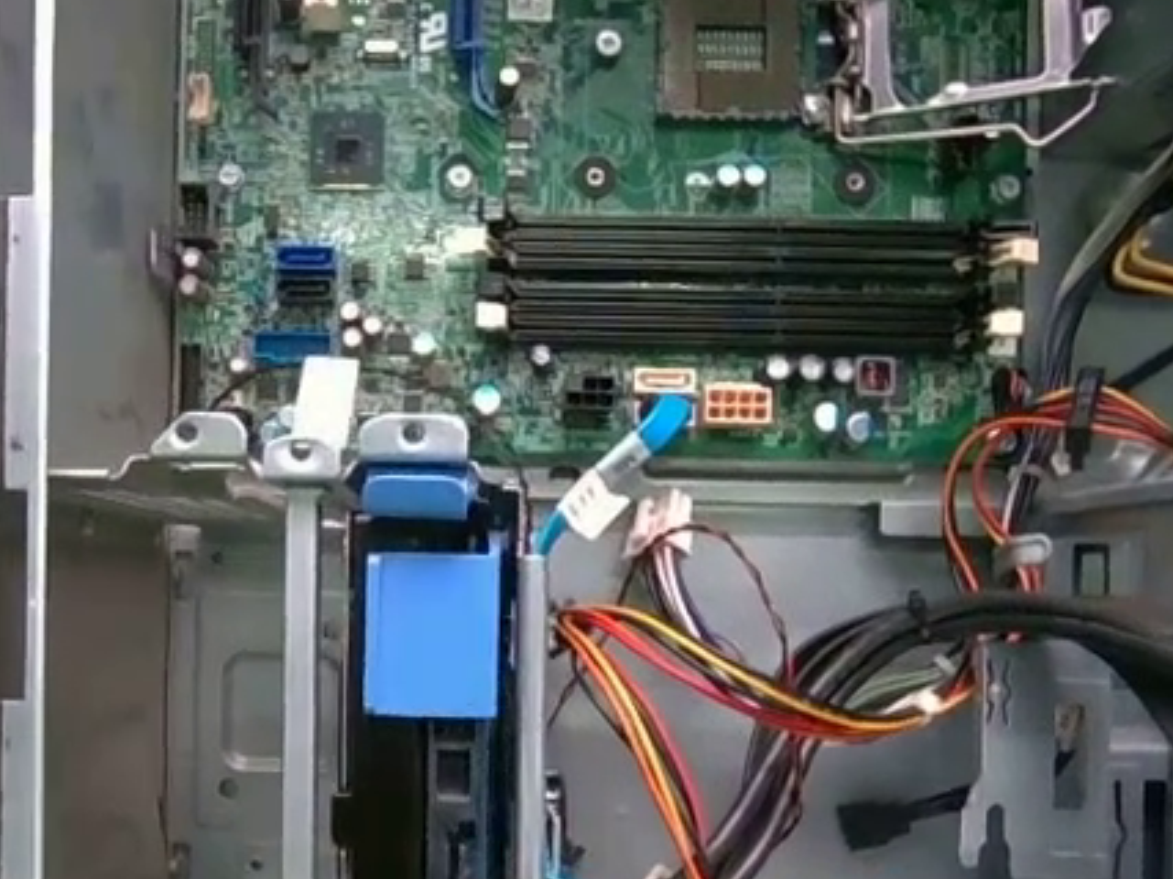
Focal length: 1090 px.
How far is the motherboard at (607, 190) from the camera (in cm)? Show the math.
True span ≈ 24.0 cm
Edge pixels: (182, 190), (1026, 190)
Span in pixels = 1026 − 182 = 844 px
Distance from the camera = focal length × true span ÷ span in pixels = 1090 × 24.0 ÷ 844 = 31.0 cm
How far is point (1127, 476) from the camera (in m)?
0.26
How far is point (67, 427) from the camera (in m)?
0.24
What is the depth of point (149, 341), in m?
0.29
